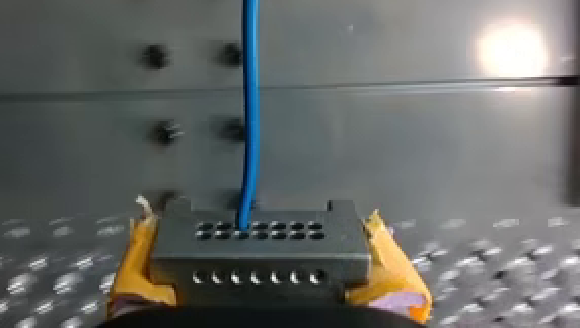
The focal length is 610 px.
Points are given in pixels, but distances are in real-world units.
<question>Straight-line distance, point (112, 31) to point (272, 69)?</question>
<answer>0.064 m</answer>
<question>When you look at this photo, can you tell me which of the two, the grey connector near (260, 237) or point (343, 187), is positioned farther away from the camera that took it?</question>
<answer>Point (343, 187)</answer>
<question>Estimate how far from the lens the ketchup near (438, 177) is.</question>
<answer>No ketchup in view</answer>
